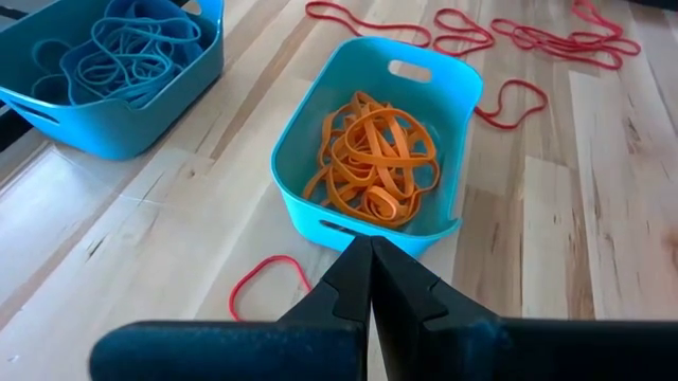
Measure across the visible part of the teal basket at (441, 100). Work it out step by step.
Real size ≈ 11.2 cm
Opposite edges: (284, 131), (462, 161)
Size in the image = √((462 − 284)² + (161 − 131)²) = 181 px
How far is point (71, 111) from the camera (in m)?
0.191
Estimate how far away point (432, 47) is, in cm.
35.7
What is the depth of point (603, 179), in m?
0.270
